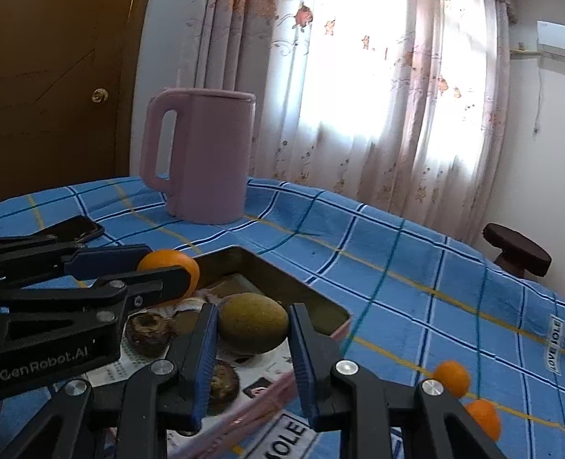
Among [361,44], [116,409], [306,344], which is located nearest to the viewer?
[116,409]

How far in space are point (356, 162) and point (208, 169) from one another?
1.039 meters

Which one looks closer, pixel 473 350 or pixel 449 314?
pixel 473 350

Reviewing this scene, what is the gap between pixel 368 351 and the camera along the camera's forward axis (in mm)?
252

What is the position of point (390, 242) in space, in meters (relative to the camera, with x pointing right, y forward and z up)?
(0.165, 0.424, -0.019)

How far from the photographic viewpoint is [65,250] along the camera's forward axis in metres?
0.129

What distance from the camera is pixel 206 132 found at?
1.340 feet

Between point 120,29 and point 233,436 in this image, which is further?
point 120,29

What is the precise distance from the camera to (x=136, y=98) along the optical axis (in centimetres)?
90.6

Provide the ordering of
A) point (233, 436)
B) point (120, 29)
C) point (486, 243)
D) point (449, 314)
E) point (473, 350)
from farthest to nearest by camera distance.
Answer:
point (486, 243) → point (120, 29) → point (449, 314) → point (473, 350) → point (233, 436)

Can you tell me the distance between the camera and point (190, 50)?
805 millimetres

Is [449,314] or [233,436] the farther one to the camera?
[449,314]

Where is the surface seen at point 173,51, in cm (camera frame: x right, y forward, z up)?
(-35.6, 81.1, 61.7)

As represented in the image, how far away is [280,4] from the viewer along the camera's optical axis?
89.0 cm

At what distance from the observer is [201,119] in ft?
1.311

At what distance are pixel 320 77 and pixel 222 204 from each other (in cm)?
89.4

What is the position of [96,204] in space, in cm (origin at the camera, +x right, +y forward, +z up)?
(-30.4, 40.5, 4.4)

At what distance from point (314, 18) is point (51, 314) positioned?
125.7cm

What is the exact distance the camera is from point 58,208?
355mm

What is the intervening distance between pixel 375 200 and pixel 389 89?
1.889 ft

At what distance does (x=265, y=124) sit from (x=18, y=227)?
0.926 metres

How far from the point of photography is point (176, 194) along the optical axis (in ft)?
1.450

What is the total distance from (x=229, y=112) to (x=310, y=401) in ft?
1.354
